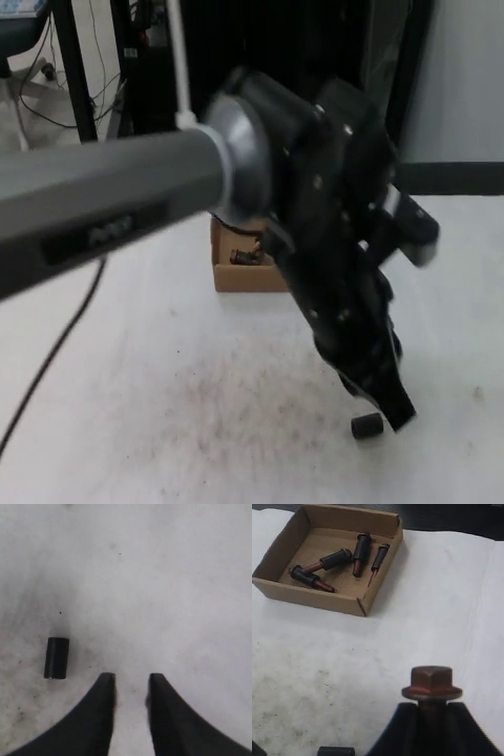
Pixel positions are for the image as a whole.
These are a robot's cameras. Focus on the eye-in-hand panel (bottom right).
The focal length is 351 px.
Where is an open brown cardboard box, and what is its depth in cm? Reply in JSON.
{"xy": [309, 595], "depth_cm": 44.7}
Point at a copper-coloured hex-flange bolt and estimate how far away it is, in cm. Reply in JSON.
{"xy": [432, 682], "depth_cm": 11.3}
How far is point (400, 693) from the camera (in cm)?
39.6
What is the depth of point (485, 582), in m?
0.47
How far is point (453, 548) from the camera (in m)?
0.50
